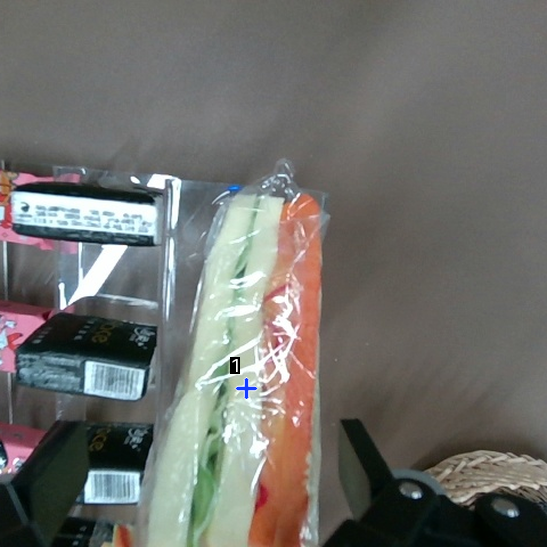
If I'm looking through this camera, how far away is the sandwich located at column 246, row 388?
153 millimetres

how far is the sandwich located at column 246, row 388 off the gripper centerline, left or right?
11 millimetres to the right

